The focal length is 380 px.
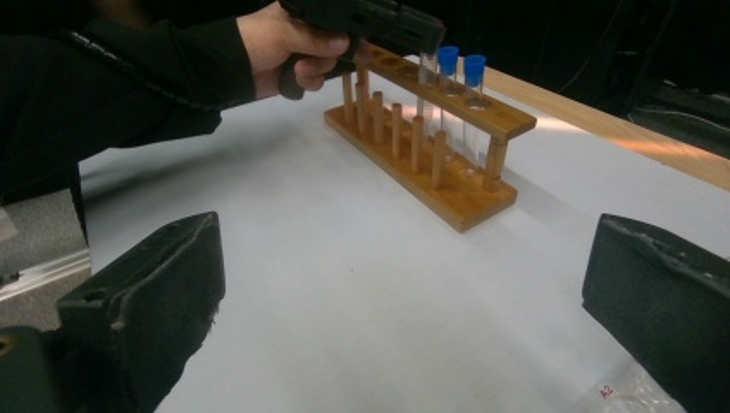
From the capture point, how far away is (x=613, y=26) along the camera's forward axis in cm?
126.9

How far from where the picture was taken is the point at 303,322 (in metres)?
0.257

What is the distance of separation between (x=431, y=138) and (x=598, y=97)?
1.414m

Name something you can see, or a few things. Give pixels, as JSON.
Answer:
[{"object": "wooden rack", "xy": [427, 150]}]

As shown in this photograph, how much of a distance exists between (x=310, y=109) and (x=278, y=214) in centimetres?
20.6

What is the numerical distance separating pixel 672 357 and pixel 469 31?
1575mm

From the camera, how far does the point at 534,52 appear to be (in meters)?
1.416

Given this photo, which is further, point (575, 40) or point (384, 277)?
point (575, 40)

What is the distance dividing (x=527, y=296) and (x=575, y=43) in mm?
1401

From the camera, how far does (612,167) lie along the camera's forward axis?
371mm

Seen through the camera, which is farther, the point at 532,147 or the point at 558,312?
the point at 532,147

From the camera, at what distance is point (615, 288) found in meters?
0.078

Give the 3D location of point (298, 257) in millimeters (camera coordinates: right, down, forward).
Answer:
(-53, 41, 302)

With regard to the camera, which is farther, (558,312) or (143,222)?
(143,222)

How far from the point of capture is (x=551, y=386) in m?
0.217

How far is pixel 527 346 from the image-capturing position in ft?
0.773

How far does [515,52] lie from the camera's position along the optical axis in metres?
1.450

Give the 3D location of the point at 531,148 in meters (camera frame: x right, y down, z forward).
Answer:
(0.180, -0.062, 0.402)
